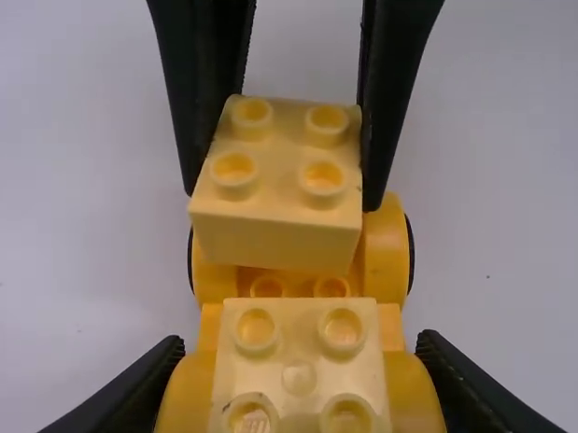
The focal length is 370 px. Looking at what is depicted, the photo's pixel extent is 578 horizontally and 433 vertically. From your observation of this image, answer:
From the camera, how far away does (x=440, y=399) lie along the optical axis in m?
0.060

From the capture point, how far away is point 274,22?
22.1 centimetres

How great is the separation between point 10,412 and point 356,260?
0.345ft

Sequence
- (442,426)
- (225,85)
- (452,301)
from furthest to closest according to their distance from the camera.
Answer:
(452,301), (225,85), (442,426)

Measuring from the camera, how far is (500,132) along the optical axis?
0.520 feet

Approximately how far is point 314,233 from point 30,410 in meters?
0.098

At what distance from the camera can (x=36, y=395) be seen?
0.344 ft

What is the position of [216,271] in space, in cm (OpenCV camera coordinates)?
(-1.9, 1.4, 9.4)

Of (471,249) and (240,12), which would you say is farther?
(471,249)

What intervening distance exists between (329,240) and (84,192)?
118mm

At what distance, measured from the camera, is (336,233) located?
0.072 metres

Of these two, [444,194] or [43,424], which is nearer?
[43,424]

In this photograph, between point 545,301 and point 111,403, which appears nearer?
point 111,403

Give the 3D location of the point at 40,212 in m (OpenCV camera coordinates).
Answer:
(-0.097, -0.002, 0.144)

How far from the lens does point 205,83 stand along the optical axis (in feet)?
0.249

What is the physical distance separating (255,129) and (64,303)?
9.2cm

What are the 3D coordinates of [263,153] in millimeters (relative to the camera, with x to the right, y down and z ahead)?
(-5, -14, 79)

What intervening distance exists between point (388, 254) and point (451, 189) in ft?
0.216

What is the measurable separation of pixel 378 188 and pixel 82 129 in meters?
0.152

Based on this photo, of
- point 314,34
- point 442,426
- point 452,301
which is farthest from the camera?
point 314,34

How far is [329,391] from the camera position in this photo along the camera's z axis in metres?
0.064

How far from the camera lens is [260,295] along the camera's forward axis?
0.094 metres

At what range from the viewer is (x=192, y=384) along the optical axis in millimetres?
70
